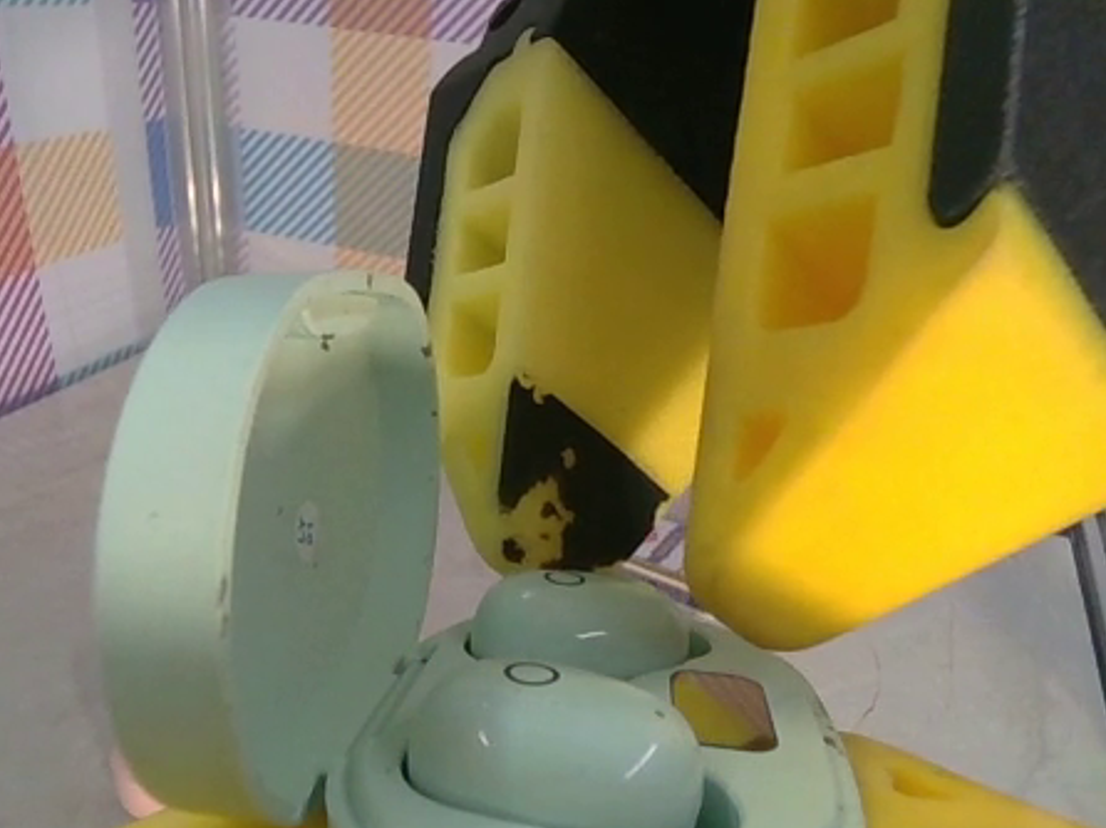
**Question:** How long does the pale green earbud near (574, 754) measure from end to end?
**Answer:** It's about 2.0 centimetres long.

**Question:** The pale green earbud near (574, 754) — how wide is it in reality?
**Answer:** Best guess: 1.1 centimetres.

**Question:** How long would a straight line from the charging case near (271, 484) to the pale green earbud near (574, 754) be?
**Answer:** I get 2.7 centimetres.

